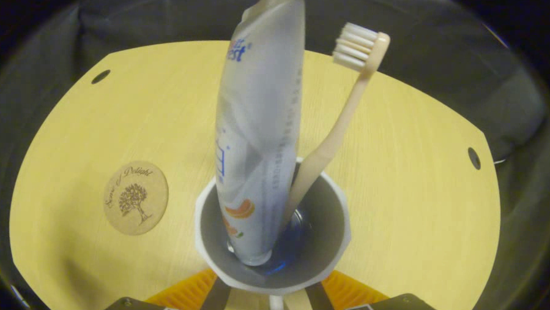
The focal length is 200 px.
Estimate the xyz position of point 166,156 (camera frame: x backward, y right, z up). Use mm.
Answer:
(-205, -125, 2)

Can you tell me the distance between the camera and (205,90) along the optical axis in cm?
26.6

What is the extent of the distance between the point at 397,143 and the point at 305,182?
0.734 ft

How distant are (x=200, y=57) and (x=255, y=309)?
445 millimetres

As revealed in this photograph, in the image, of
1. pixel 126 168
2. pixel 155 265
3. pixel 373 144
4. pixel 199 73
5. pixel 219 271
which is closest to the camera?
pixel 219 271

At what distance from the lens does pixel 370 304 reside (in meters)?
0.058

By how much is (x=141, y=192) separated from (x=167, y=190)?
3.4 centimetres

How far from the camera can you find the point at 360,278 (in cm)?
14.8

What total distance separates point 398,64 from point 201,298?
22.61 inches

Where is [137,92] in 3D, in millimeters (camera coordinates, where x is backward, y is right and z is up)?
(-265, -230, 133)

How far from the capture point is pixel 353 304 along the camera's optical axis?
0.221 feet

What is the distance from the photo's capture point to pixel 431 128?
273 mm

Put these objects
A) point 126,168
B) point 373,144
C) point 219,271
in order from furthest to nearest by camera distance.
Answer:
point 373,144, point 126,168, point 219,271

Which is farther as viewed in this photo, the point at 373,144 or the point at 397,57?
the point at 397,57

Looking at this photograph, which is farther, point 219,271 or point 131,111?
point 131,111

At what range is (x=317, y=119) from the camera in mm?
251

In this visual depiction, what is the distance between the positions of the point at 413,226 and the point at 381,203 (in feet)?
0.193

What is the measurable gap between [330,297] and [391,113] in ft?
1.003

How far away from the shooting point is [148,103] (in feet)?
0.820

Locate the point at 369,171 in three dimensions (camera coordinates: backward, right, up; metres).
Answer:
(-0.214, 0.112, -0.019)

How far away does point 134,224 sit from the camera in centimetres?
15.8

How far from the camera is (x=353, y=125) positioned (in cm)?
25.0

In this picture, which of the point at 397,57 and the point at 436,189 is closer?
the point at 436,189
